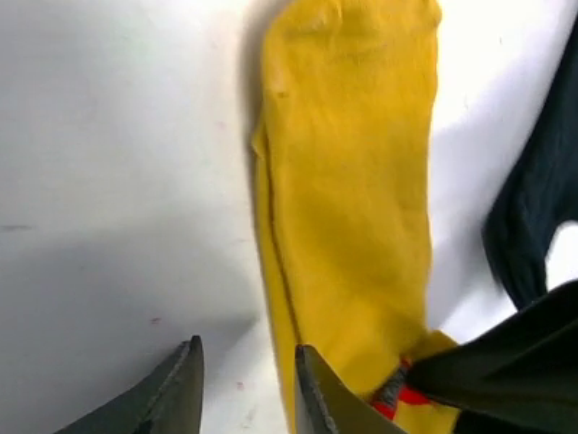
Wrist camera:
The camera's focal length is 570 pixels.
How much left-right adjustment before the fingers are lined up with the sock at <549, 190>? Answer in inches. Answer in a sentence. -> The side offset from the fingertips to the sock at <549, 190> works out to 6.2 inches to the right.
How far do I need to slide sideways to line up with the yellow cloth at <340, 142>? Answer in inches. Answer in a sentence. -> To be in line with the yellow cloth at <340, 142>, the fingertips should slide 1.0 inches to the right.
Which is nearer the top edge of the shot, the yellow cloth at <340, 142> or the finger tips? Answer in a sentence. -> The yellow cloth at <340, 142> is closer to the top edge than the finger tips.
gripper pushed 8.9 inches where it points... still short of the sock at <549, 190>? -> no
